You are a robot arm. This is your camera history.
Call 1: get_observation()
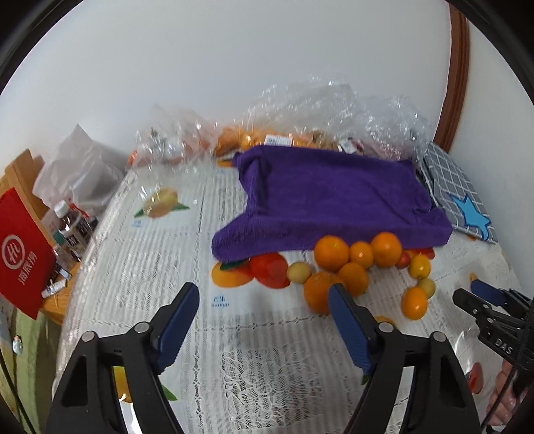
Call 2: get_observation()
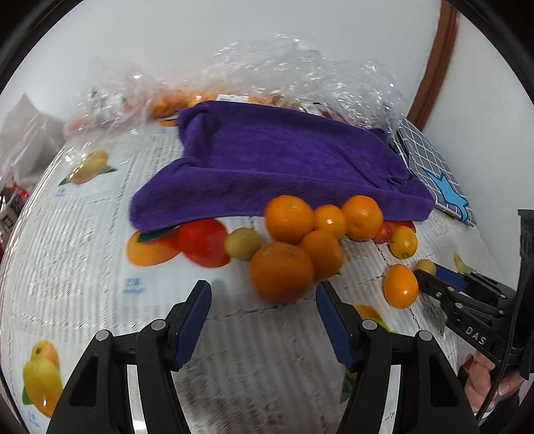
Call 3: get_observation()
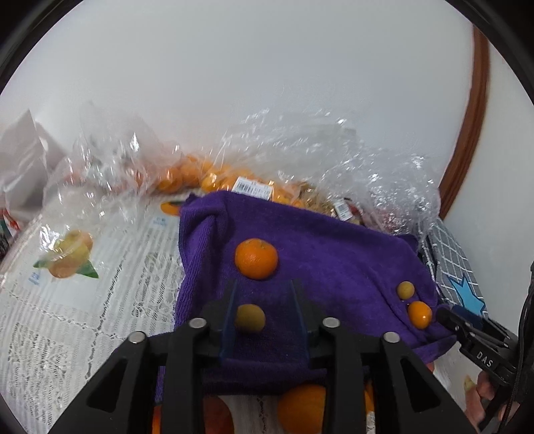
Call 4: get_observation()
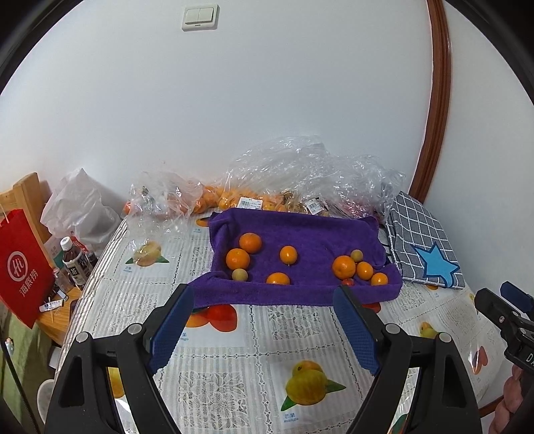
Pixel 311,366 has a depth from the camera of 21.9 centimeters.
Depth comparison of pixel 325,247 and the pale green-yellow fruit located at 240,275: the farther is pixel 325,247.
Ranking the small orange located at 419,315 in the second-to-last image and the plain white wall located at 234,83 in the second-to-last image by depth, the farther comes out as the plain white wall.
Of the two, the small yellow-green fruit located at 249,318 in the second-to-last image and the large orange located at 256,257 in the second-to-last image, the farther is the large orange.
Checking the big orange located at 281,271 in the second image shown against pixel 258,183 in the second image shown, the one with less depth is the big orange located at 281,271 in the second image shown.
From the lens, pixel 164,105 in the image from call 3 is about 29.2 centimeters away.
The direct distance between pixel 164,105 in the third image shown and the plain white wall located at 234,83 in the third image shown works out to 13.3 centimeters.
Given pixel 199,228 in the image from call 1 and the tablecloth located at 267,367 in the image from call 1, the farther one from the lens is pixel 199,228 in the image from call 1.
